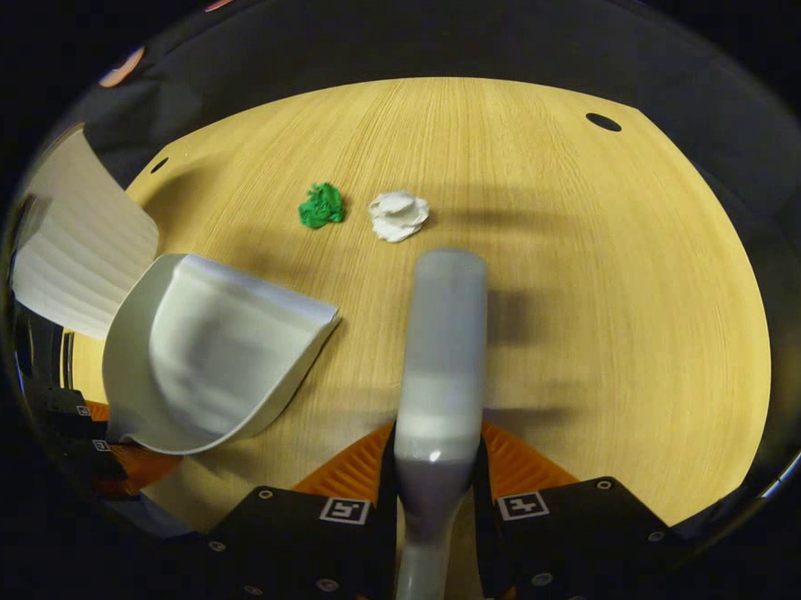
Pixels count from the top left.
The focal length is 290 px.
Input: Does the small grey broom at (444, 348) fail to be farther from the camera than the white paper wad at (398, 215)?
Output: Yes
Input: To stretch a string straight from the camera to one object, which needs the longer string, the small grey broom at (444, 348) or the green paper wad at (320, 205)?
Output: The green paper wad
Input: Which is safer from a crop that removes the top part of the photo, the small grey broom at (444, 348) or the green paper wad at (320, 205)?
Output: The small grey broom
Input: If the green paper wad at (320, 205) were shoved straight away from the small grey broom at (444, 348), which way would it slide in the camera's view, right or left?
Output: Left
